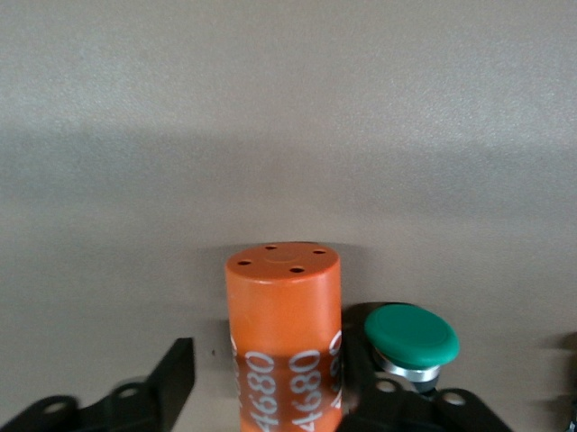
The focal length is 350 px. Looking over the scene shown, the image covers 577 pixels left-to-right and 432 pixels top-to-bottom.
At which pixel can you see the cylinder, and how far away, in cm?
(284,297), 11.7 cm

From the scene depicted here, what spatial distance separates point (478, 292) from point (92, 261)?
182mm

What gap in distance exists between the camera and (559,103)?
0.14 meters

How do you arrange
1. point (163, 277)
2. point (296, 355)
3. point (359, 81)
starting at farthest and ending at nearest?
point (163, 277) → point (359, 81) → point (296, 355)

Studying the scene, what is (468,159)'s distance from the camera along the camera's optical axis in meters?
0.15

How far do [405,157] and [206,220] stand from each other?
9.2 cm

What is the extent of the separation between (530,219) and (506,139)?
0.126 feet

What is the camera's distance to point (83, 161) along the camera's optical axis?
0.498ft

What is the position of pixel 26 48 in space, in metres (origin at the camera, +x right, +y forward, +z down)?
(-0.108, 0.142, -0.070)

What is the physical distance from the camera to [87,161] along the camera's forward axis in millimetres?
152

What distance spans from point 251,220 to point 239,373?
63 mm

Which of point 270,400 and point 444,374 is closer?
point 270,400

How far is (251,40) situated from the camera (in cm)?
14.0

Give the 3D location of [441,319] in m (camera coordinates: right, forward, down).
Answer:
(0.067, 0.155, 0.045)

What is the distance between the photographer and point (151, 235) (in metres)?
0.16

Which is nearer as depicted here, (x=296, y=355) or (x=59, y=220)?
(x=296, y=355)

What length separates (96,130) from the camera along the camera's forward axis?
0.488 ft

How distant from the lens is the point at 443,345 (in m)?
0.14

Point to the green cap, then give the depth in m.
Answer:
(410, 337), 0.143 m
